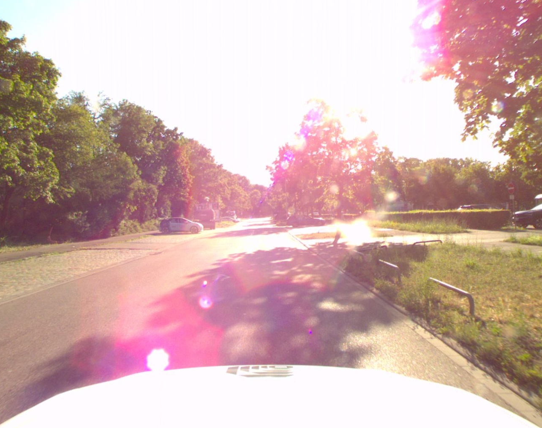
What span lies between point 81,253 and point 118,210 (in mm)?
15744

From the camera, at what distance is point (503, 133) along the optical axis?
6336 millimetres

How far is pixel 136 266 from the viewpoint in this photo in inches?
536

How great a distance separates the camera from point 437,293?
6719mm

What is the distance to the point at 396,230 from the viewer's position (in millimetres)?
28413

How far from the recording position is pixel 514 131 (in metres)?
6.39

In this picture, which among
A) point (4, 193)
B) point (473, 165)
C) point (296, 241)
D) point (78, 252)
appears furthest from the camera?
point (473, 165)

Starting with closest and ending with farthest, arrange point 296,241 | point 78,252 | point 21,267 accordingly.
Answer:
1. point 21,267
2. point 78,252
3. point 296,241

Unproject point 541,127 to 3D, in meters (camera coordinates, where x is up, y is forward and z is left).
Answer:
(1.30, 6.39, -4.09)

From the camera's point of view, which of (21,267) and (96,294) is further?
(21,267)

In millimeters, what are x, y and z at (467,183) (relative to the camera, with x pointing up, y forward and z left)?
(4320, 59430, -27787)

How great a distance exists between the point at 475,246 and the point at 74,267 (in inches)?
530

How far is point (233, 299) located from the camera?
730cm

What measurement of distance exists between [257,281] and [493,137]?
5539 mm

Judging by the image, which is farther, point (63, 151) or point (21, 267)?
point (63, 151)

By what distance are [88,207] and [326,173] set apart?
60.4ft

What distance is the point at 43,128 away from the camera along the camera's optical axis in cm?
2139

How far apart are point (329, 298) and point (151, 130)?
54.4m

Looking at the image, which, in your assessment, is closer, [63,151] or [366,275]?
[366,275]

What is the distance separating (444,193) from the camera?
7012 cm

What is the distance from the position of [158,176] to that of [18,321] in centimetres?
4610

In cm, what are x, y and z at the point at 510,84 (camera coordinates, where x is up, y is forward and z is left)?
(175, 572, -325)

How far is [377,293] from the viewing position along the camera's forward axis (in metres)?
7.78
